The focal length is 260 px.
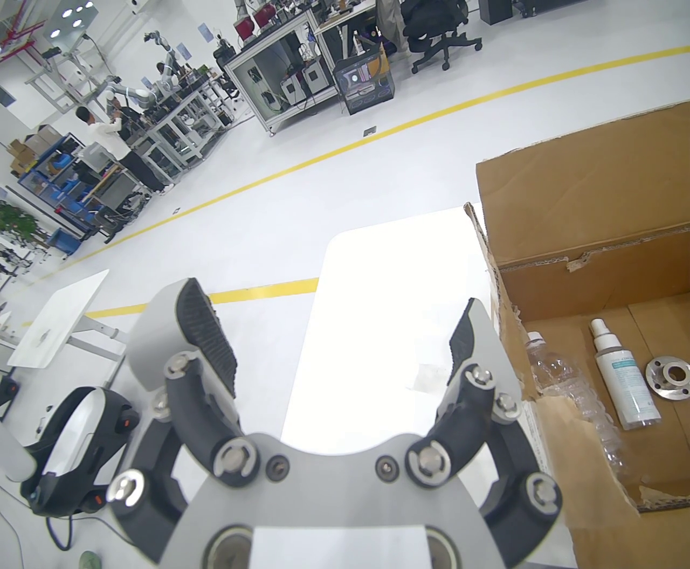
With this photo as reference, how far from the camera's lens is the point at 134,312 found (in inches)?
92.43

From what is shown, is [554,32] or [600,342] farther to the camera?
[554,32]

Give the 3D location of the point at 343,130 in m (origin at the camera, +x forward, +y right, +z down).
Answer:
(2.437, 0.065, -1.499)

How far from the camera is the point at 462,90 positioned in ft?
6.339

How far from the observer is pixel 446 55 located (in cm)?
221.3

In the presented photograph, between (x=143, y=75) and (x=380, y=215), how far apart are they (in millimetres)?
6396

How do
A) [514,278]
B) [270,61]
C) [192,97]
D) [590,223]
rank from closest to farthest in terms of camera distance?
1. [590,223]
2. [514,278]
3. [270,61]
4. [192,97]

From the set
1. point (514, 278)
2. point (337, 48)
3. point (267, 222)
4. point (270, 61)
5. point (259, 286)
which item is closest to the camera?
point (514, 278)

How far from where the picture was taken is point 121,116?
13.148 feet

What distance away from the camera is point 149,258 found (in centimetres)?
288.3

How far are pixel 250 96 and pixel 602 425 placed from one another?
3.836m

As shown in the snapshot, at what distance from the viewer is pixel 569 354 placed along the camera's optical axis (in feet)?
1.124

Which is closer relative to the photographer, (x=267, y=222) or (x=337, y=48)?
(x=267, y=222)

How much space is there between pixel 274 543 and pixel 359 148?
239.4 centimetres

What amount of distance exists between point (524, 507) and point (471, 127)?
2.113m

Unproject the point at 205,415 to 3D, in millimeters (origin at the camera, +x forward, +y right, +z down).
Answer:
(73, -38, 37)

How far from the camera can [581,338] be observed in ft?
1.137

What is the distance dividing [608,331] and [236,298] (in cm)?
179.0

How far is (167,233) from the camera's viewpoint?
10.053ft

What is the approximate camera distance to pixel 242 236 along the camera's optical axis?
2.189 m

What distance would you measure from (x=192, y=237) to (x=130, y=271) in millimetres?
1068

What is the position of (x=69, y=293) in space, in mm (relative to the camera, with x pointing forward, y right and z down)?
(1540, -1706, 48)
